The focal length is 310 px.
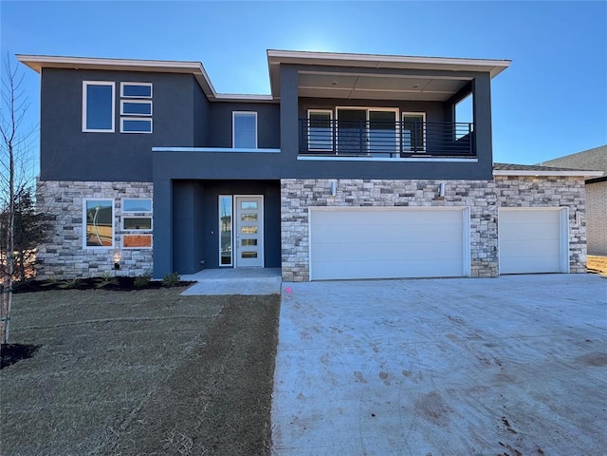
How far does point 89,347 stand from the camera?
13.2ft

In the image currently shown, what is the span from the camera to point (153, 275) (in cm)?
871

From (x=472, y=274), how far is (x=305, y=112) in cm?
788

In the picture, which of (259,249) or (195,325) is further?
(259,249)

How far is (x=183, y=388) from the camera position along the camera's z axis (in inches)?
116

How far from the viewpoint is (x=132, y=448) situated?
2.13m

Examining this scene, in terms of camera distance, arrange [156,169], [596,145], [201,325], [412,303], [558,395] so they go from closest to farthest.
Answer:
1. [558,395]
2. [201,325]
3. [412,303]
4. [156,169]
5. [596,145]

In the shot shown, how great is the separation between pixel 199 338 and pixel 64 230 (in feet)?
24.6

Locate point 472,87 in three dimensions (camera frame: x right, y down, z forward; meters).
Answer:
(5.23, -4.32, 9.45)

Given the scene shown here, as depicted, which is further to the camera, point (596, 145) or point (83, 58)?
point (596, 145)

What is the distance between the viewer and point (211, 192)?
10711 millimetres

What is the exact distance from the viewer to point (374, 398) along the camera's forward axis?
2904 mm

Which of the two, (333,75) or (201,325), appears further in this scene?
(333,75)

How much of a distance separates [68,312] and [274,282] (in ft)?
14.7

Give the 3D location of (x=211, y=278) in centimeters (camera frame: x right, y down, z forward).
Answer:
(-262, 144, 867)

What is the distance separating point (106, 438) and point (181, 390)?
2.36 ft

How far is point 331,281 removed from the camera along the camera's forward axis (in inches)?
345

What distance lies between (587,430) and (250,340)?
351 centimetres

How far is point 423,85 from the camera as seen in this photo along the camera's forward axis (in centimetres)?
1011

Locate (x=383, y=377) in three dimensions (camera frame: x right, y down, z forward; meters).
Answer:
(0.87, 1.62, 3.31)

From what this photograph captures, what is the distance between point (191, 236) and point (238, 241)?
191cm

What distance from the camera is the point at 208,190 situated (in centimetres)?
1070

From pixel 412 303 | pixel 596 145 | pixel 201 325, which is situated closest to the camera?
pixel 201 325
